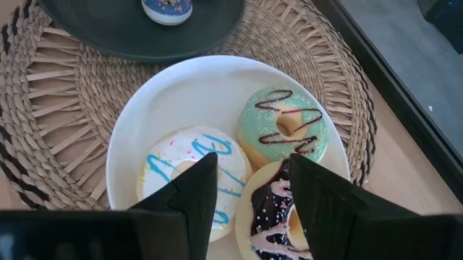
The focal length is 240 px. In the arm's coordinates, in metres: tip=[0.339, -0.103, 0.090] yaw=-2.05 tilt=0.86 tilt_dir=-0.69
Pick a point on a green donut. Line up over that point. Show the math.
Green donut: pixel (284, 130)
Going straight down, the gripper lands at: (227, 194)
Offset right in the picture ≈ 0.052 m
Offset up in the picture ≈ 0.060 m
Picture right, in the arm's axes = (cos(yaw), sin(yaw)) = (cos(-2.05), sin(-2.05)) = (-0.461, -0.887)
Picture up, in the arm's axes = (-sin(yaw), cos(yaw)) = (0.887, -0.461)
Move = offset right * picture right + offset up * picture up = 0.052 * (-0.461, -0.887) + 0.060 * (0.887, -0.461) = (0.029, -0.074) m
New position = tip + move = (0.339, -0.103) + (0.029, -0.074) = (0.368, -0.177) m
Length of the move = sqrt(0.029^2 + (-0.074)^2) = 0.079 m
Already lined up (within 0.02 m)? 0.079 >= 0.02, so no
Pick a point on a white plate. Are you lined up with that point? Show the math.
White plate: pixel (145, 108)
Going straight down, the gripper lands at: (227, 194)
Offset right in the picture ≈ -0.065 m
Offset up in the picture ≈ 0.069 m
Picture right, in the arm's axes = (cos(yaw), sin(yaw)) = (cos(-2.05), sin(-2.05)) = (-0.461, -0.887)
Picture up, in the arm's axes = (-sin(yaw), cos(yaw)) = (0.887, -0.461)
Move = offset right * picture right + offset up * picture up = -0.065 * (-0.461, -0.887) + 0.069 * (0.887, -0.461) = (0.091, 0.026) m
New position = tip + move = (0.339, -0.103) + (0.091, 0.026) = (0.430, -0.077) m
Length of the move = sqrt(0.091^2 + 0.026^2) = 0.095 m
Lined up (within 0.02 m)? 0.095 >= 0.02, so no
